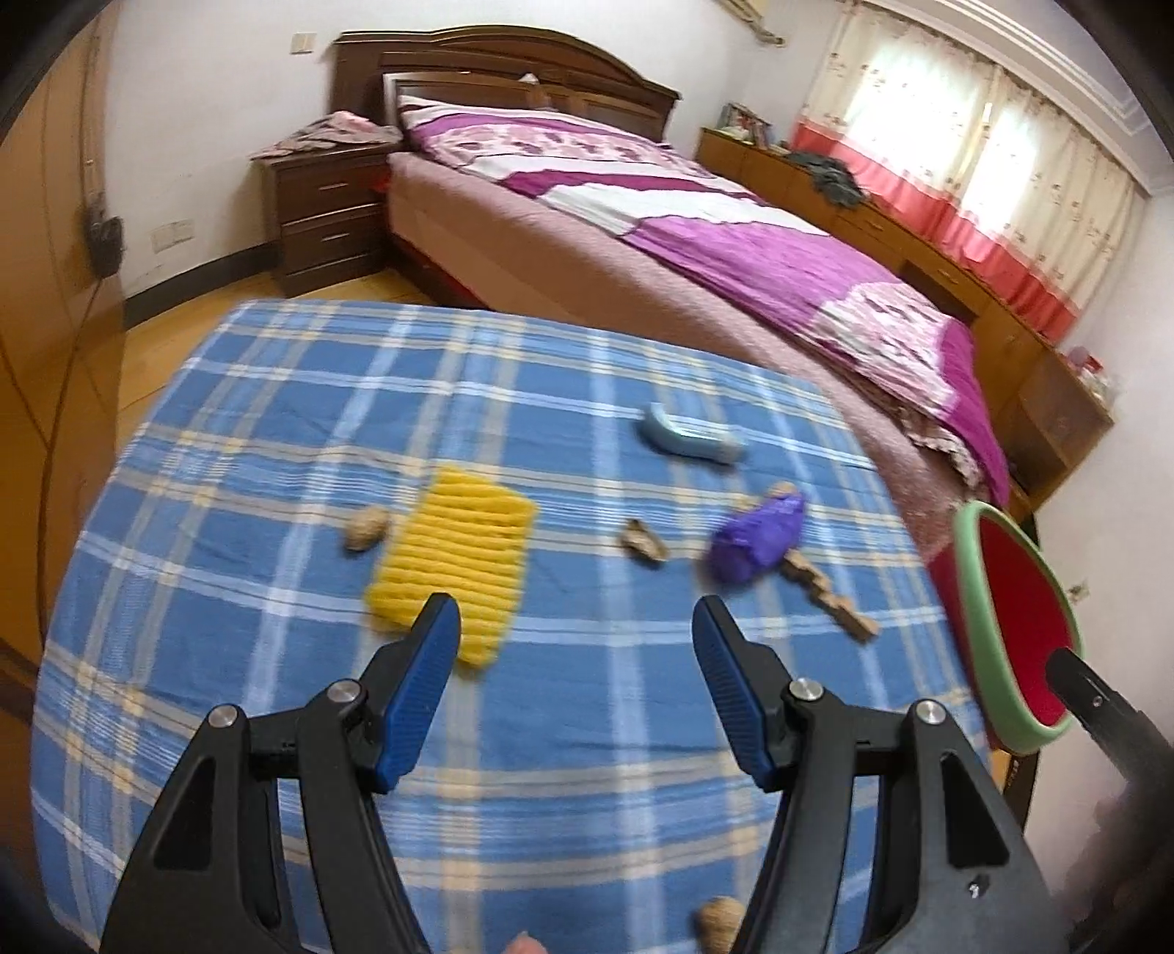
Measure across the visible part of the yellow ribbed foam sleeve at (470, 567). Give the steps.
Real size: about 5.7 cm
Edges: (399, 531), (520, 592)
Apparent size = sqrt((520 - 399)^2 + (592 - 531)^2) = 136 px
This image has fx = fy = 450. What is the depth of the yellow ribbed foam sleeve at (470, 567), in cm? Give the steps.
Depth = focal length * real size / apparent size = 450 * 5.7 / 136 = 18.9 cm
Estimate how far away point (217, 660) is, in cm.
13.1
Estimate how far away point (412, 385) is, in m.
0.26
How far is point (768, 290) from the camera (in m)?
0.73
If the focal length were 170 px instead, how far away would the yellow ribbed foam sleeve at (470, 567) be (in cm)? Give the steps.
Depth = focal length * real size / apparent size = 170 * 5.7 / 136 = 7.1 cm
